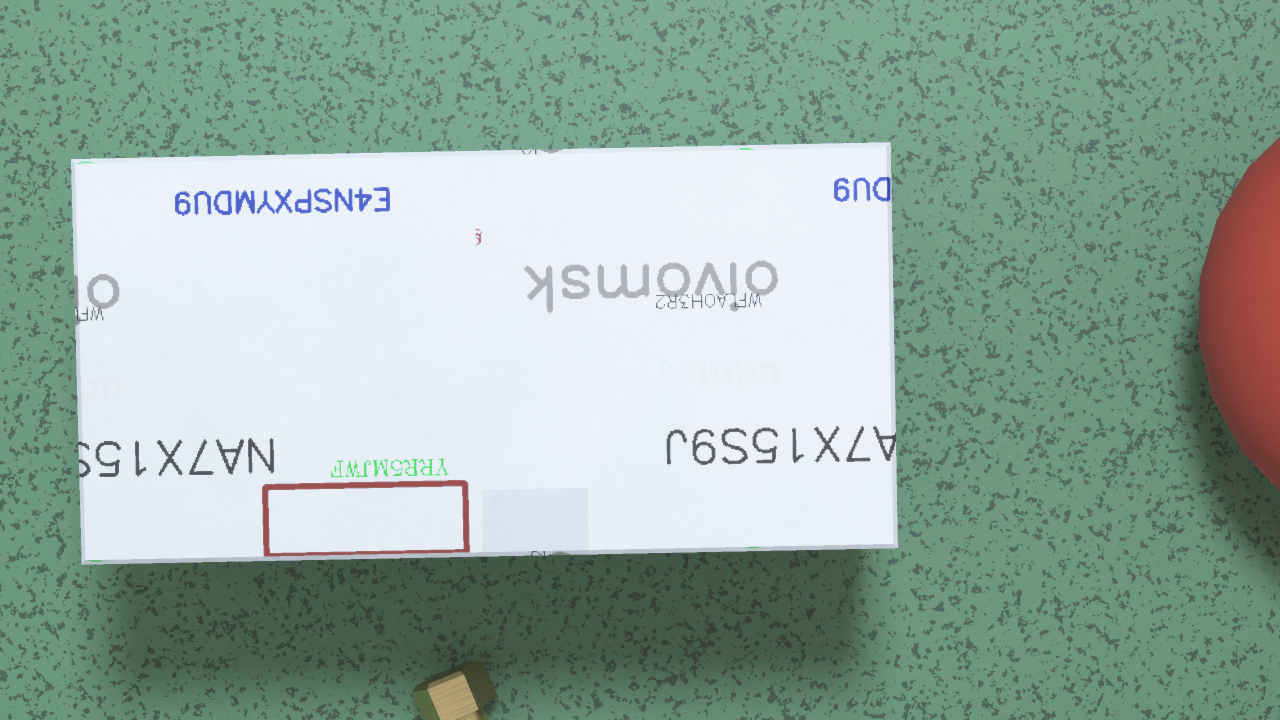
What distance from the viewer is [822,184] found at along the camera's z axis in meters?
0.520

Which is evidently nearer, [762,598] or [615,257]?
[615,257]

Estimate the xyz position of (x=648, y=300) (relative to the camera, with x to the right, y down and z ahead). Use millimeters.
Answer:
(1, -10, 521)

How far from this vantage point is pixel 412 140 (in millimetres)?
599

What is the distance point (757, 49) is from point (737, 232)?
0.282 feet

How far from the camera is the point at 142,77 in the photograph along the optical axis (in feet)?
1.963

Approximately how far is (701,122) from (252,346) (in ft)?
0.377

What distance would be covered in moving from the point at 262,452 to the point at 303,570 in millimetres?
83

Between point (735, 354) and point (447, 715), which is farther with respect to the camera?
point (447, 715)

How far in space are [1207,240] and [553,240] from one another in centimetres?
14.3

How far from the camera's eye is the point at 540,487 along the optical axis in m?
0.522

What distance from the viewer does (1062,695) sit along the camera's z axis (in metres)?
0.602

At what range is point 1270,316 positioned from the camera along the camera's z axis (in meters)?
0.538

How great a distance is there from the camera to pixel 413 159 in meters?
0.520

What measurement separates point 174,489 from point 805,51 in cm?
15.2

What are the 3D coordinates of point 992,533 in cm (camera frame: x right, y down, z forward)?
(6.6, 3.2, 60.1)

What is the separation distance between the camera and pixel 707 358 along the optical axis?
52.1 cm

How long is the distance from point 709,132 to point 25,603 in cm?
15.5

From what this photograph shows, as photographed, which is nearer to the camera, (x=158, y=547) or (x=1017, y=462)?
(x=158, y=547)

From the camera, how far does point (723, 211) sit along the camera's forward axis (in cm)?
52.0

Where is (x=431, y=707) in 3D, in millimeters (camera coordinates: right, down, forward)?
(-38, 64, 591)
